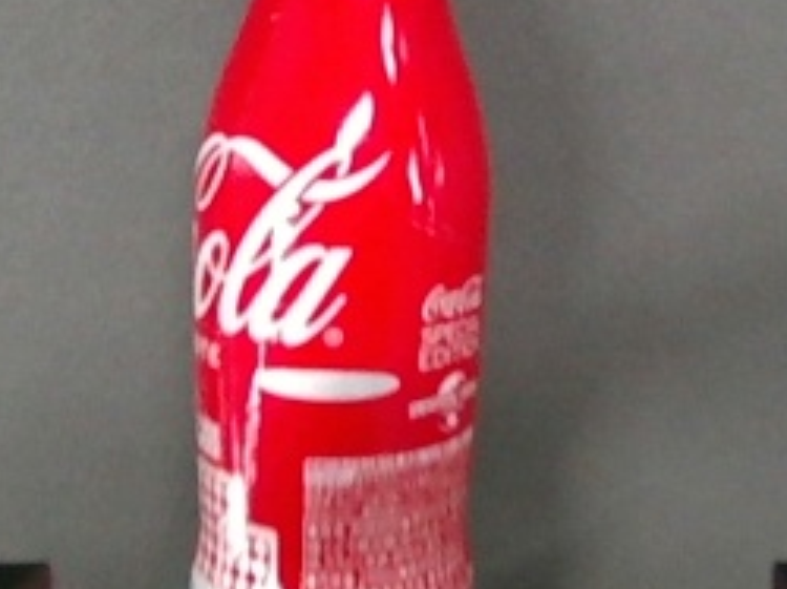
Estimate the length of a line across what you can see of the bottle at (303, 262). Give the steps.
True size ≈ 4.7 cm
Edges: (195, 261), (481, 265)
Size in pixels = √((481 − 195)² + (265 − 261)²) = 286 px
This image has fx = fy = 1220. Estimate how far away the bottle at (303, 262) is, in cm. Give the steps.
Distance = focal length × true size ÷ size in pixels = 1220 × 4.7 ÷ 286 = 20.0 cm
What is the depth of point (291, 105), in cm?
19.0
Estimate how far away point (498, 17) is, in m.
0.237
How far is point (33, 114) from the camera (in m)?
0.238
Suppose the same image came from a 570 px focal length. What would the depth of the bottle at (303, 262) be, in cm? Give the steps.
Distance = focal length × true size ÷ size in pixels = 570 × 4.7 ÷ 286 = 9.4 cm
